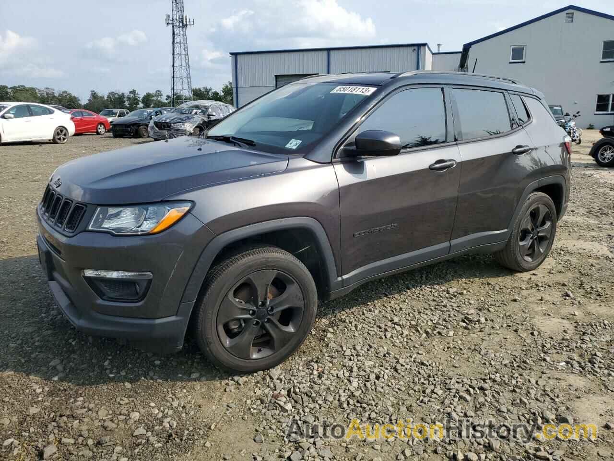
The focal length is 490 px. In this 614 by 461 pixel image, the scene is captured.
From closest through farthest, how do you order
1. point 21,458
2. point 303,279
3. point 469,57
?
point 21,458
point 303,279
point 469,57

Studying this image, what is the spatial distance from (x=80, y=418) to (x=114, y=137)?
71.7ft

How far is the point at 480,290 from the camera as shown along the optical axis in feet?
14.2

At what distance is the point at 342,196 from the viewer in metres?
3.10

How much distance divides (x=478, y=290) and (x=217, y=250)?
262cm

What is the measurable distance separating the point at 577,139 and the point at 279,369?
2076 centimetres

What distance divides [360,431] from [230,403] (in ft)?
2.42

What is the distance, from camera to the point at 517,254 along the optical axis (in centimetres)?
451

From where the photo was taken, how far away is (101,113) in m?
27.8

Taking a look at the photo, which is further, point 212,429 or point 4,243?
point 4,243

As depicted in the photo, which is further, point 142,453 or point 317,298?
point 317,298

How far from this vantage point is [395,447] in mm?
2414

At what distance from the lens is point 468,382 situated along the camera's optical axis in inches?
116

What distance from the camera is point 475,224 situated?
4.00m

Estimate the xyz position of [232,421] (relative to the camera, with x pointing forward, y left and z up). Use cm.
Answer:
(259, 39, -101)

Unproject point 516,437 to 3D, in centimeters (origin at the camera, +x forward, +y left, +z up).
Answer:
(249, -106, -105)

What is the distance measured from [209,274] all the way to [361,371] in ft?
3.67

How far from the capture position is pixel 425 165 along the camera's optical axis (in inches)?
139

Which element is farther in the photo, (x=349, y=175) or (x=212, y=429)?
(x=349, y=175)

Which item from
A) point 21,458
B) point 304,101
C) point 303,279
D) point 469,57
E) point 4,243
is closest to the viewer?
point 21,458

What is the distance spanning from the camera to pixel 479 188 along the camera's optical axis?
392 centimetres

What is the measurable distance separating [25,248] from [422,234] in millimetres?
4120

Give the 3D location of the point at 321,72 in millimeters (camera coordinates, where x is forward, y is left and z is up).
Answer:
(34500, -1031, 11135)
